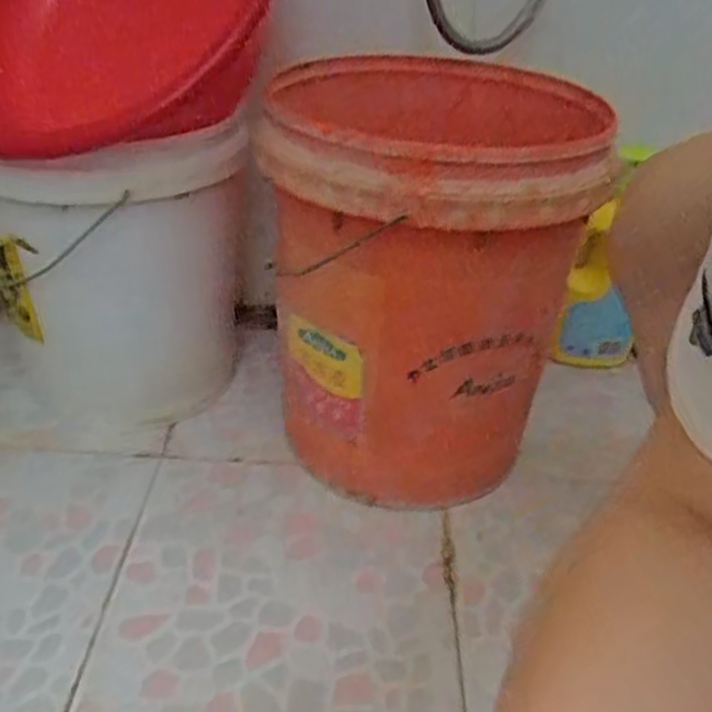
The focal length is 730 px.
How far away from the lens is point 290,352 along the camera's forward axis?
0.695m

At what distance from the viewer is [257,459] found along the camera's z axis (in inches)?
30.93

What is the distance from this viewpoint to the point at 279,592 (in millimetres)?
651

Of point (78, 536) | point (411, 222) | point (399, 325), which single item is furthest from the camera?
point (78, 536)

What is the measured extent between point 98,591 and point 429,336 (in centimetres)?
36.1

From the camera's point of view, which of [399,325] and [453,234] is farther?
[399,325]

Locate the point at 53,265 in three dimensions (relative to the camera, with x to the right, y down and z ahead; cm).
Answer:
(-27.8, -8.3, 67.4)

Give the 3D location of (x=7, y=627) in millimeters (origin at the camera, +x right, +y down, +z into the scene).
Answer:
(-284, 221, 598)

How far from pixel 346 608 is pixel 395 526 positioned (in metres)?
0.115

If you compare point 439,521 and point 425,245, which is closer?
point 425,245

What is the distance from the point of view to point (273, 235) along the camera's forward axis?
0.869 m

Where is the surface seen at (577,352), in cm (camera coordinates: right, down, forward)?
(28.2, -0.4, 93.6)

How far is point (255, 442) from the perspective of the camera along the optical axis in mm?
807

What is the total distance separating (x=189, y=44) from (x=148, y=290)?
0.340m

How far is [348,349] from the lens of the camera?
634 mm

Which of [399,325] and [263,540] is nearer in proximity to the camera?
[399,325]

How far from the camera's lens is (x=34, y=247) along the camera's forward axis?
25.86 inches

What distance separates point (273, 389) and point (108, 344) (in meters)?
0.201

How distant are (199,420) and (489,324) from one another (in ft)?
1.238

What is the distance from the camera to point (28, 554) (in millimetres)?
670

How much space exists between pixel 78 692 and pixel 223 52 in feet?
1.673

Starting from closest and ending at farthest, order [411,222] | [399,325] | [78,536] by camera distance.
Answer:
[411,222] < [399,325] < [78,536]

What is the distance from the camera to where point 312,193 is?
534mm
